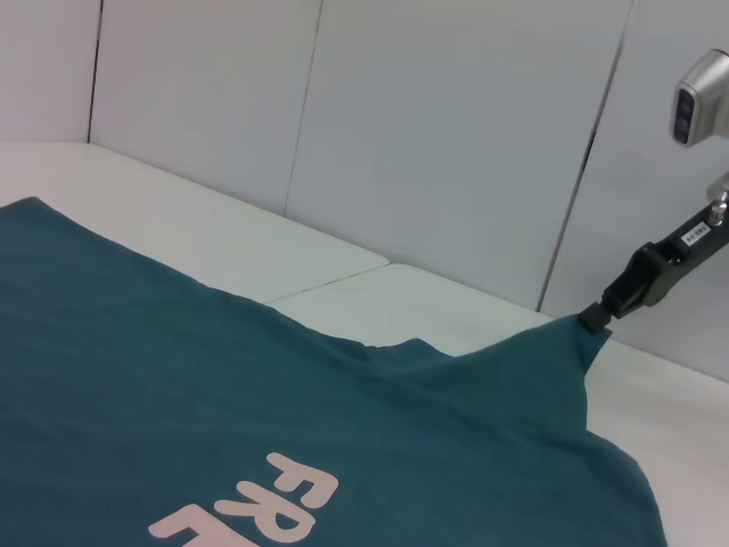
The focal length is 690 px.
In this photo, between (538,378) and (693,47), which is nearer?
(538,378)

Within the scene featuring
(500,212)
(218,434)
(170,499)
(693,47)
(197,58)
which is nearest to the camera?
(170,499)

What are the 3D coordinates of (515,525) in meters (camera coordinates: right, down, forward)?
(0.093, 0.145, 0.409)

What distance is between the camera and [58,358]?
473 mm

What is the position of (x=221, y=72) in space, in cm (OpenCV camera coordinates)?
(-19.5, -29.6, 100.4)

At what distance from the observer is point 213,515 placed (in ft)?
1.174

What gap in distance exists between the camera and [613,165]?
773 mm

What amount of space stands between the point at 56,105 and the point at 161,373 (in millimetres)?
748

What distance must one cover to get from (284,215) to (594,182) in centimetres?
42.7

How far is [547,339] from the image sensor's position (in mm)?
617

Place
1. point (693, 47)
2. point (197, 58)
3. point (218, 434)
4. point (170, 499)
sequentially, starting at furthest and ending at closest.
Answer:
point (197, 58), point (693, 47), point (218, 434), point (170, 499)

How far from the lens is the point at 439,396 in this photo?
0.530 metres

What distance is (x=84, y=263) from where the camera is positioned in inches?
25.09

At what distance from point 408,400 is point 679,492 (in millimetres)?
203

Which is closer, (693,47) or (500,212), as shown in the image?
(693,47)

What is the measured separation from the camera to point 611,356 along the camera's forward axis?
2.463 feet

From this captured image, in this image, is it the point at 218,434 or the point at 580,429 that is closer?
the point at 218,434

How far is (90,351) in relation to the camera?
49.1 cm

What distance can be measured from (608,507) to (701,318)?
0.391 metres

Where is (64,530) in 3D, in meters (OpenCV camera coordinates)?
(-0.136, 0.117, 0.326)

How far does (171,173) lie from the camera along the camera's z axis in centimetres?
107.9

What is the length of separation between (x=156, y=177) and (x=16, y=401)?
666 millimetres

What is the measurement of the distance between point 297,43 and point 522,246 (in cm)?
40.5
